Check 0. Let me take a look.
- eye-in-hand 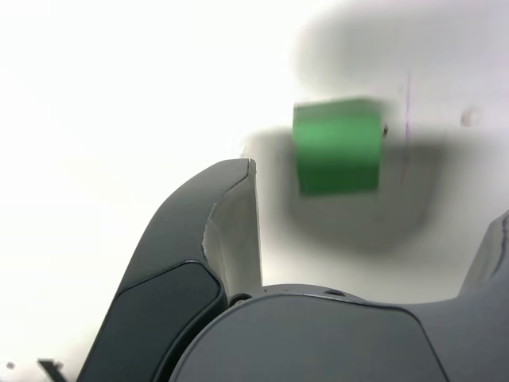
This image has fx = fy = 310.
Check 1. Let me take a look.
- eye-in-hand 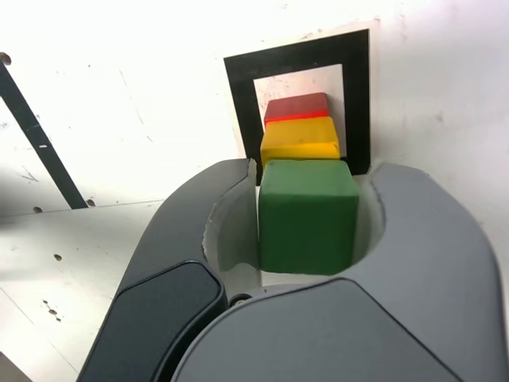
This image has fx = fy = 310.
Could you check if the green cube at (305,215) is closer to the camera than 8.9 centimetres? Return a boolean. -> false
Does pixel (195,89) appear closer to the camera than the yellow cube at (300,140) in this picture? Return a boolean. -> false
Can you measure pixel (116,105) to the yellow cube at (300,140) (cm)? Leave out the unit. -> 16.2
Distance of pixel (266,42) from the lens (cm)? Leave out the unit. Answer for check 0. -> 16.7
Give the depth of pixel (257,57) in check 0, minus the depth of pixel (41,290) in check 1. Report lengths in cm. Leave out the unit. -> -22.1
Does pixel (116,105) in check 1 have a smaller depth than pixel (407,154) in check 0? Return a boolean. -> false
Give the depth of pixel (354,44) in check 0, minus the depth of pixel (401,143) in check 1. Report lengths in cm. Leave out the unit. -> -7.1
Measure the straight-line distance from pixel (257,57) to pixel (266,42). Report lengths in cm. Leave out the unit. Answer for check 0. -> 0.9
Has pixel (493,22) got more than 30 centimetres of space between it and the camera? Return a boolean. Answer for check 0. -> false
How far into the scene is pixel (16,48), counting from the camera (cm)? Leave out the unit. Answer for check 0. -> 18.6
